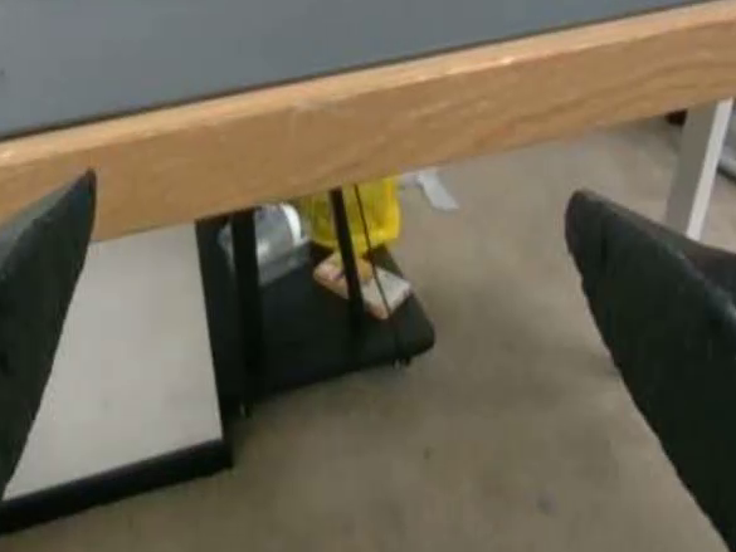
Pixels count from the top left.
Calculate the distance from the spot at (178, 336) to the spot at (15, 9). [centimetres] 77.5 centimetres.
does the spot at (385, 390) sit closer to the lens than the spot at (15, 9) does
Answer yes or no. No.
what is distance of the spot at (337, 345) to the camera
[centimetres] 121.5 centimetres.
Of the spot at (145, 509) and the spot at (637, 248), which one is farther from the camera? The spot at (145, 509).
